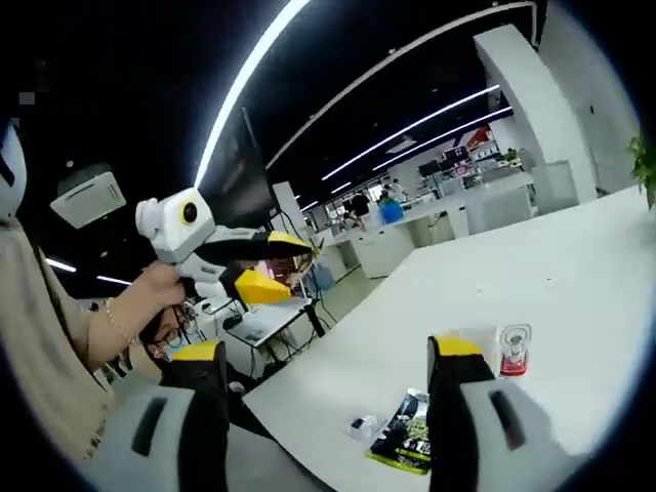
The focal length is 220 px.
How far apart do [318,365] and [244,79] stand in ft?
6.584

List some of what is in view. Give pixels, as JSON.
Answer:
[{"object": "white table", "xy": [574, 287]}, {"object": "red-capped bottle", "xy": [513, 351]}, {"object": "green sachet", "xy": [408, 446]}]

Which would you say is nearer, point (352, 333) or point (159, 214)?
point (159, 214)

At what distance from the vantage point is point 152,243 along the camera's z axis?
0.615 ft

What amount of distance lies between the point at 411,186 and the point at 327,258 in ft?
10.226

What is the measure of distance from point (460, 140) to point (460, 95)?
5.484 ft

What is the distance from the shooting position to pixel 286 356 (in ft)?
6.253

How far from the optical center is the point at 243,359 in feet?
4.891

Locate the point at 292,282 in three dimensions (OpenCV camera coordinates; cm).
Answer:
(-2.9, 3.2, 18.4)

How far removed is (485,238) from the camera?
0.819 meters

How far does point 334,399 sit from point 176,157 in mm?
3063

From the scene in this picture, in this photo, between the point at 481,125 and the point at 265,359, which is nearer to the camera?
the point at 265,359

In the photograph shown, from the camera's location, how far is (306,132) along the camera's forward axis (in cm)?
329.4

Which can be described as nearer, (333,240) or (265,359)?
(265,359)

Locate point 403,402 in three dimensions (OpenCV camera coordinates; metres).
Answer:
(0.141, 0.288, 0.299)

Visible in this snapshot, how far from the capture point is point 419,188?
16.443 feet

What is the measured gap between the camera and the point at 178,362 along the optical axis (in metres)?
0.072

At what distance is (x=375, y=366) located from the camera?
44.5 centimetres
